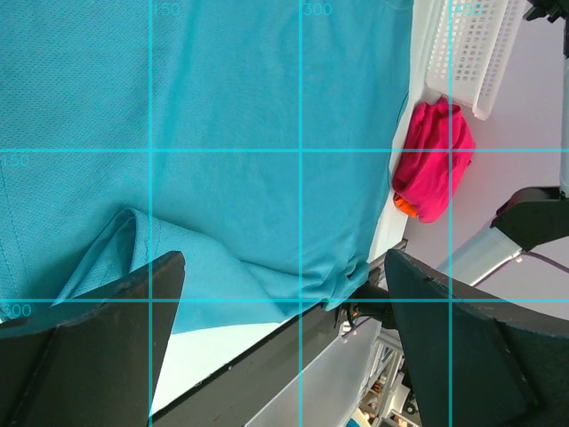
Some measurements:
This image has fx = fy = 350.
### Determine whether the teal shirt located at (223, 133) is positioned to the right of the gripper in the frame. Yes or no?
no

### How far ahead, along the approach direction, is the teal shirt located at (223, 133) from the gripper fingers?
14.8 cm

